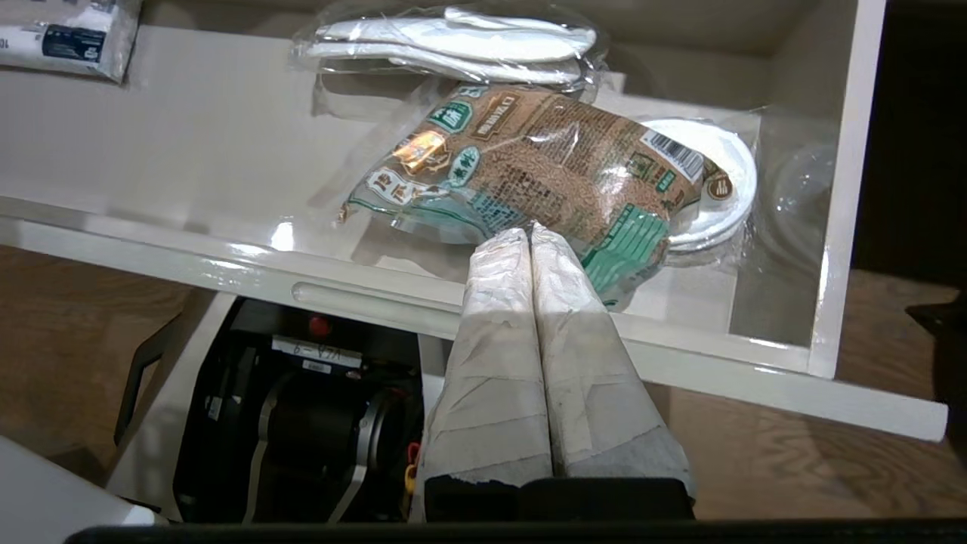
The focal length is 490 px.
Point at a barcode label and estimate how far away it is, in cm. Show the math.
Location: (683, 156)
Endpoints: (649, 130), (701, 172)
Span in pixels = sqrt((701 - 649)^2 + (172 - 130)^2) = 67 px
Actual span ≈ 4.9 cm
Depth = focal length * actual span / span in pixels = 490 * 4.9 / 67 = 35.8 cm
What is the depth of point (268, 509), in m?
0.66
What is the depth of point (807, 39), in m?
0.35
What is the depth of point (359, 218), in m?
0.50
